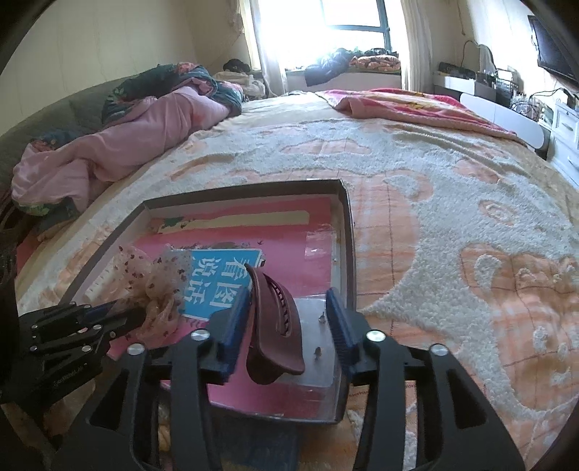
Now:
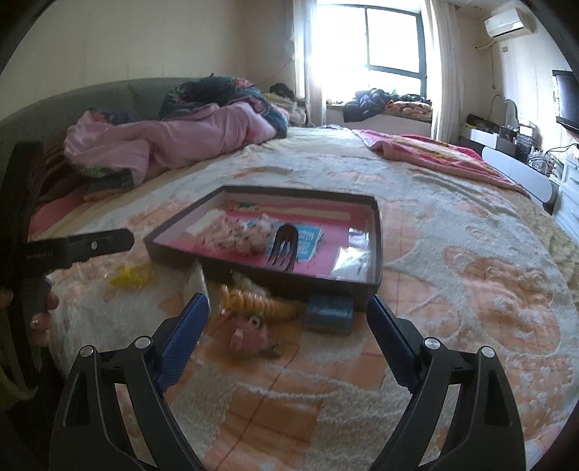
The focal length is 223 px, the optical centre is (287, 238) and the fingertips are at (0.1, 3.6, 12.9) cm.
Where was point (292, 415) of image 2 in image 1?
out of view
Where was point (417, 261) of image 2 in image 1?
[422, 287]
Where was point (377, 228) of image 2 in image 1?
[347, 235]
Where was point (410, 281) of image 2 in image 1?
[412, 336]
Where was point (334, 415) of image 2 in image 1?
out of view
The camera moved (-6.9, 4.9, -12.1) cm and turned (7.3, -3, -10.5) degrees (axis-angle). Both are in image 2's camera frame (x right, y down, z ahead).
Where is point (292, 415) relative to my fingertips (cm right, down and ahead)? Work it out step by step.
Match in image 1: out of view, so can't triangulate
Depth by eye: about 11.9 cm
Right of the camera: about 0.4 cm
Down from the camera: about 12.3 cm
Offset = (right, down, depth) - fingertips = (0.4, 12.3, 11.9) - (0.1, 3.6, 12.9) = (0.3, 8.7, -1.0) cm
If I closed now, would that point be between the fingertips? no
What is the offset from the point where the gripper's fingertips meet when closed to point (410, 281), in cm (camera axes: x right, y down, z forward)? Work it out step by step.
Match in image 1: (412, 336)
Lens distortion: too large to triangulate
Depth by eye: about 23.3 cm
Right of the camera: about 14.8 cm
Down from the camera: about 5.2 cm
Offset = (right, down, depth) - fingertips = (14.8, 5.2, 23.3) - (0.1, 3.6, 12.9) = (14.7, 1.6, 10.4) cm
If I closed now, would that point be between the fingertips? no
